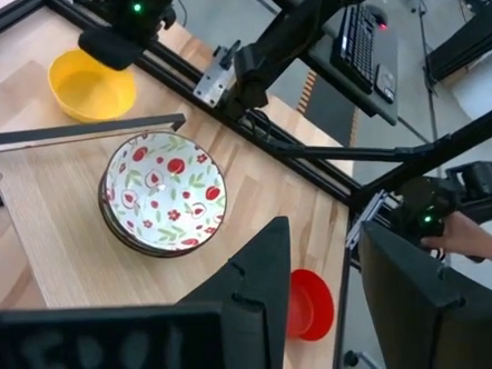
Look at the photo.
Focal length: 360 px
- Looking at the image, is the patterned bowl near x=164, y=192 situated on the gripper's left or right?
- Left.
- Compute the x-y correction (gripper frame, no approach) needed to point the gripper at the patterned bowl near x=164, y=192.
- Left by 15.4 cm, down by 9.7 cm.
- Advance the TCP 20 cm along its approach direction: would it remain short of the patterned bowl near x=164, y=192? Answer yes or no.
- Yes.
